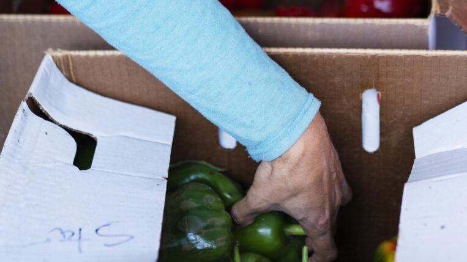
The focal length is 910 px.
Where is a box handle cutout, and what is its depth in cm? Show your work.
Location: (78, 136)
Opposite edges: (27, 98), (93, 159)
Apparent size = sqrt((93 - 27)**2 + (159 - 98)**2) = 90 px
True size ~ 7.9 cm
Depth = focal length * true size / apparent size = 910 * 7.9 / 90 = 79.9 cm
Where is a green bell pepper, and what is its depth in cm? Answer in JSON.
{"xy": [196, 233], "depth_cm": 83.5}
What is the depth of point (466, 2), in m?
0.857
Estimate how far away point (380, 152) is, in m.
0.885
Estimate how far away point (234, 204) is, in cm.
88.3
